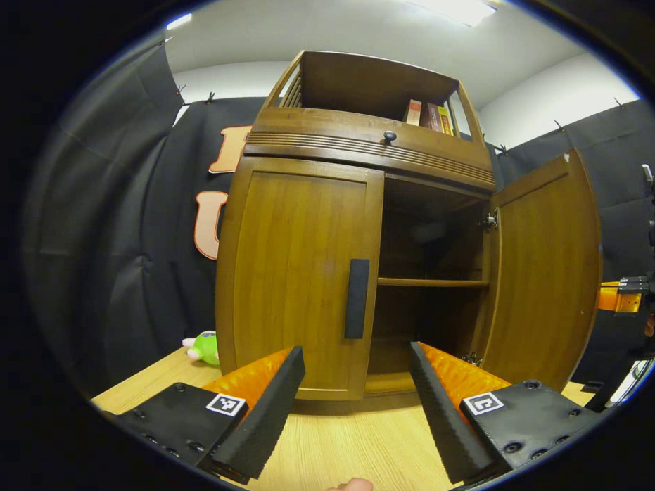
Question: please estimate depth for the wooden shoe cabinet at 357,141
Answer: The camera is 0.393 meters from the wooden shoe cabinet at 357,141.

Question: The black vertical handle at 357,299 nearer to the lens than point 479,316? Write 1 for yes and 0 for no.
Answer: 1

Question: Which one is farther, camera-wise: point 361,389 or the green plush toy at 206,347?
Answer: My answer is the green plush toy at 206,347.

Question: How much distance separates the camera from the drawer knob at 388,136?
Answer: Close to 0.380 meters.

